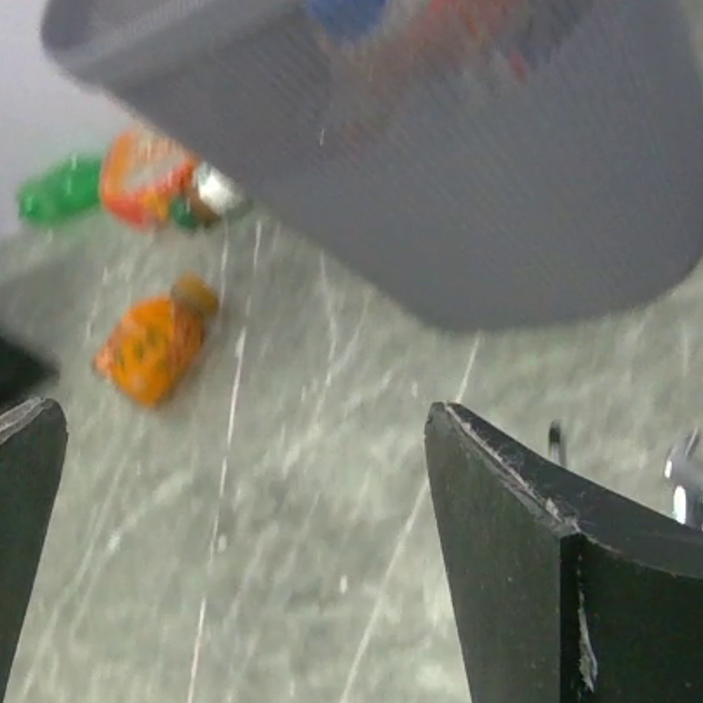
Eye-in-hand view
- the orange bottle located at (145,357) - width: 6.8 centimetres.
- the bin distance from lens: 29.0 centimetres.
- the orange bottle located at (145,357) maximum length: 11.6 centimetres.
